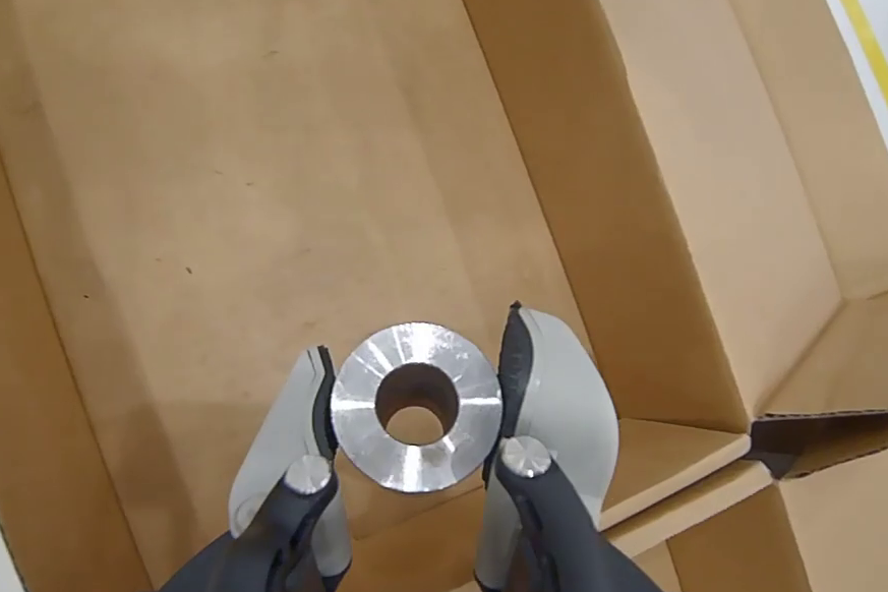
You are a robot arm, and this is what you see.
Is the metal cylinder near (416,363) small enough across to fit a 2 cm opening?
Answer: nope
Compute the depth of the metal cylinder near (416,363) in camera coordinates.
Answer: about 11.2 cm
